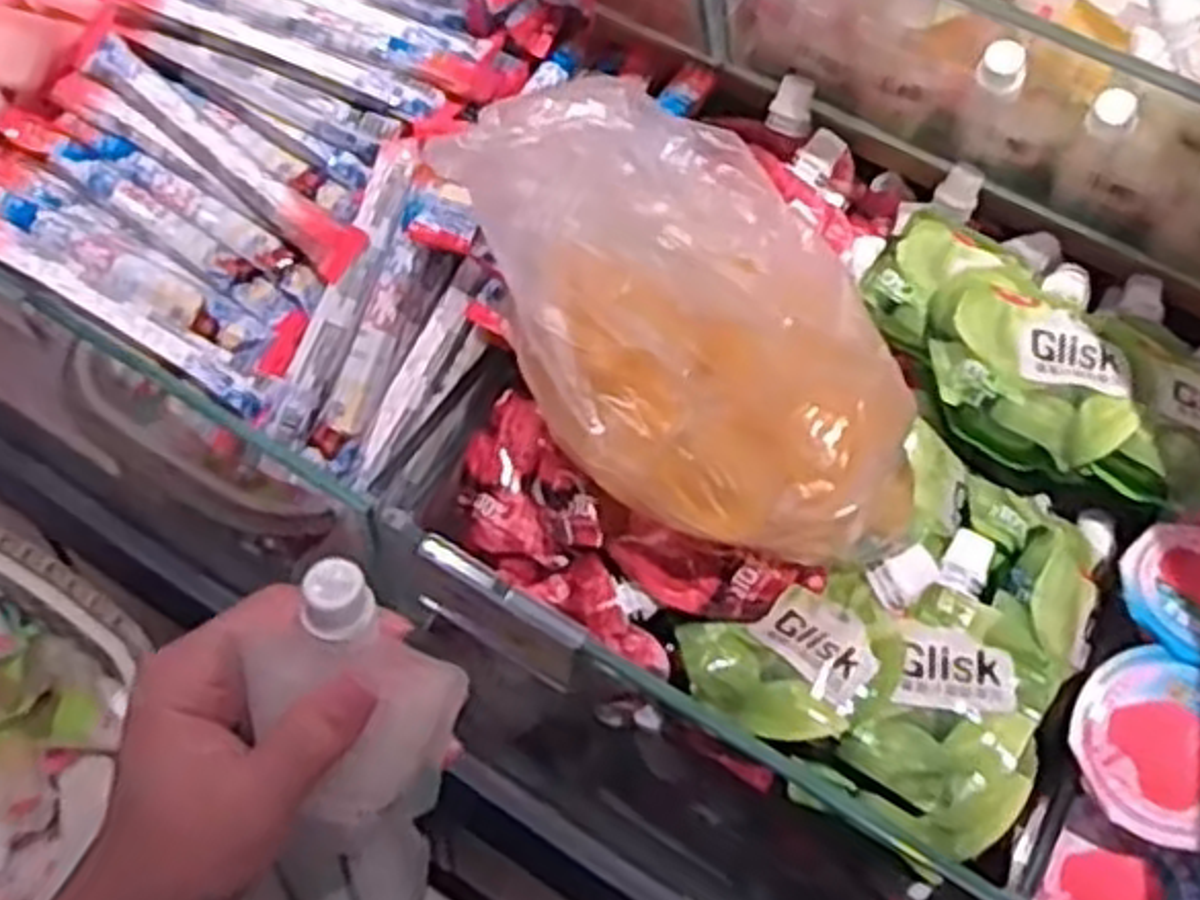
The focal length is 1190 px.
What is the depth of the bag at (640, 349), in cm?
47.9
